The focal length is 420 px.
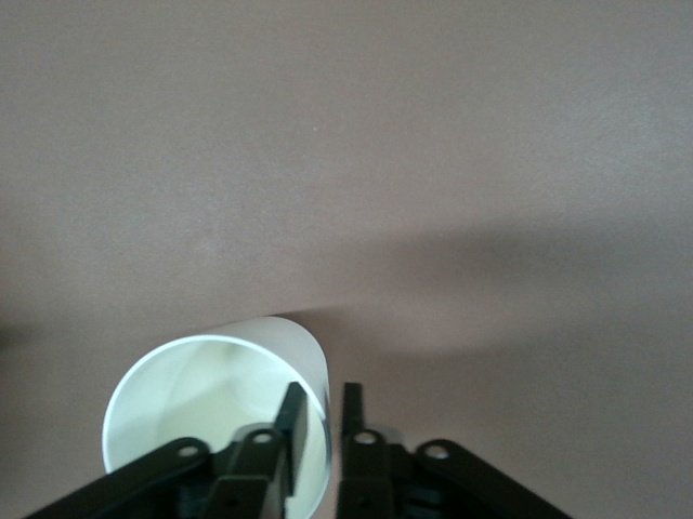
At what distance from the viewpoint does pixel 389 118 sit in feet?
0.675

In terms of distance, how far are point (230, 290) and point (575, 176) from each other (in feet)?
0.594

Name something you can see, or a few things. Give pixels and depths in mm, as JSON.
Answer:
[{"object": "cup", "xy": [195, 401], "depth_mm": 185}]

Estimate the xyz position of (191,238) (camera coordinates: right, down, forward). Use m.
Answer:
(-0.082, -0.013, 0.215)

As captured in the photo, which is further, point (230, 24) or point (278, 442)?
point (230, 24)

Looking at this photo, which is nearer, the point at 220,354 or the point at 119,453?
the point at 119,453

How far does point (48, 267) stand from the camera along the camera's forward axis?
0.723 feet

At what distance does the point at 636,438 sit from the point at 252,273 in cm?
21.2

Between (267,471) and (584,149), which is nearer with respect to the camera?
(267,471)

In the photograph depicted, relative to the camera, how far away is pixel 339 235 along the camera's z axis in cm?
21.1

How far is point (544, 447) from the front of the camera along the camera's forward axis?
21.3 cm

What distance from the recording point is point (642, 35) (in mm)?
197

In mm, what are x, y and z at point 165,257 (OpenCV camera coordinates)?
(-96, -3, 217)

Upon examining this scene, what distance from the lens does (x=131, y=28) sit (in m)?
0.209

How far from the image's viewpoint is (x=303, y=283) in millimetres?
214

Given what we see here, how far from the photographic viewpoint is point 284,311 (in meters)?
0.215

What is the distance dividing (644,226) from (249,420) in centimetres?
21.9

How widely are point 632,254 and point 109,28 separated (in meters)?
0.284
